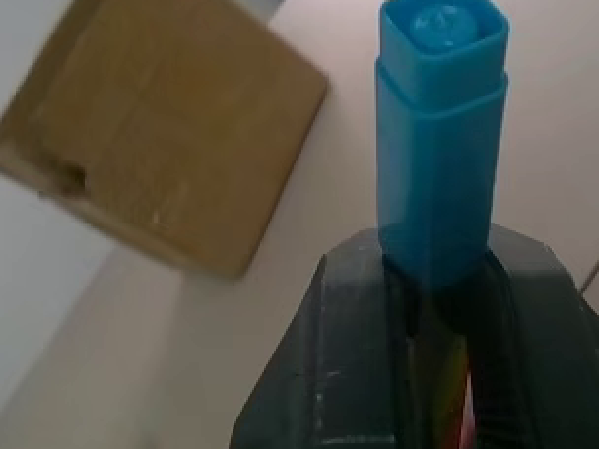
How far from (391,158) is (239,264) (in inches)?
12.74

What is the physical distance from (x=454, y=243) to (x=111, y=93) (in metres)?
0.306

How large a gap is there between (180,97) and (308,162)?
0.073 metres

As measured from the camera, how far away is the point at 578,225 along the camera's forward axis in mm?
232

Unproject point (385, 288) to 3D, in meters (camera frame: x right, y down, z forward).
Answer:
(0.009, 0.007, 0.081)

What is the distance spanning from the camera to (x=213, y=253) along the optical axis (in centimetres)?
39.1

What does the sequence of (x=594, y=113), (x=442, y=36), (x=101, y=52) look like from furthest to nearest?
(x=101, y=52) → (x=594, y=113) → (x=442, y=36)

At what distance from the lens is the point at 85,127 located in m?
0.358

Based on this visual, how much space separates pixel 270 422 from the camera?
0.217 ft

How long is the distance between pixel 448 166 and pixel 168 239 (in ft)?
1.036

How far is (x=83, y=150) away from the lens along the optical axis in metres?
0.359

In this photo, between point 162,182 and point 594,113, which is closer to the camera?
point 594,113

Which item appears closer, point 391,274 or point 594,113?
point 391,274

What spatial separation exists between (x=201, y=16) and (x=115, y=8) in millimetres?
43

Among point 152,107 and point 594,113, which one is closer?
point 594,113

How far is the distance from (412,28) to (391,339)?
0.095 feet

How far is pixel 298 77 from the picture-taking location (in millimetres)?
413

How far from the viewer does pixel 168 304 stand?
1.539ft

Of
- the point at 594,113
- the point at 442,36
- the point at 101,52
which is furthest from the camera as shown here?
the point at 101,52

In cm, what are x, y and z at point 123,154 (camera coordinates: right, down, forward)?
(-8.1, -3.3, 36.7)

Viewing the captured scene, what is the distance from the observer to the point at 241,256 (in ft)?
1.307

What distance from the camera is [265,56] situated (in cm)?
40.1

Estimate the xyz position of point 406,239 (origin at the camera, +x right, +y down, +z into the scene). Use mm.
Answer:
(11, 1, 81)
